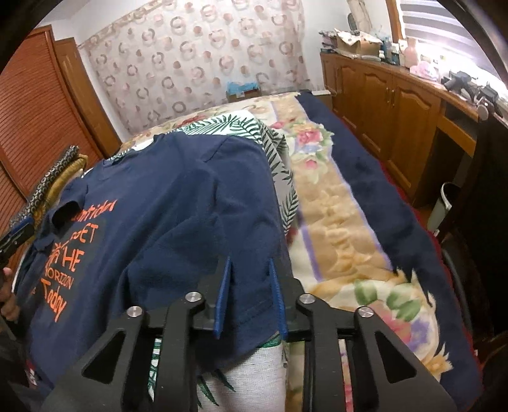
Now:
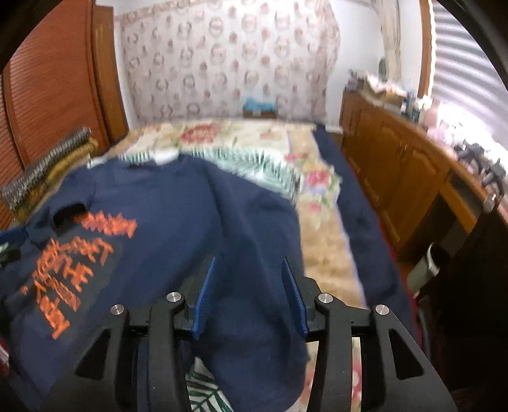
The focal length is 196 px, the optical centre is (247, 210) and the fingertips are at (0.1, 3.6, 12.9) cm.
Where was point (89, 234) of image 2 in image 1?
[82, 224]
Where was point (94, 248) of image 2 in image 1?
[83, 230]
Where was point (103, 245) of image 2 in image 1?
[90, 225]
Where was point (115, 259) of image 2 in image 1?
[101, 234]
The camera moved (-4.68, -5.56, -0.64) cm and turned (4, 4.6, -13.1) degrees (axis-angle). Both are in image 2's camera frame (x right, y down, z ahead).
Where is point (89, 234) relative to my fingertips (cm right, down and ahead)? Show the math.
Same point in image 1: (82, 224)
Lens distortion: too large to triangulate
Depth by eye ≈ 20.2 cm
Right of the camera ≈ -21.8 cm
Down from the camera ≈ 3.2 cm
Offset = (right, down, depth) - fingertips = (-21.8, 3.2, 20.2) - (0.1, 3.6, 12.9) = (-21.9, -0.4, 7.3) cm
Is that point where the fingertips would close? no
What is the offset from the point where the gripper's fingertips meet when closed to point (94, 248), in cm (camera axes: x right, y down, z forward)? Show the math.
Same point in image 1: (83, 230)
Lens distortion: too large to triangulate
Depth by eye ≈ 17.5 cm
Right of the camera ≈ -18.0 cm
Down from the camera ≈ 4.5 cm
Offset = (right, down, depth) - fingertips = (-18.0, 4.5, 17.5) - (0.1, 3.6, 12.9) = (-18.1, 0.9, 4.6) cm
Is that point where the fingertips would close? no
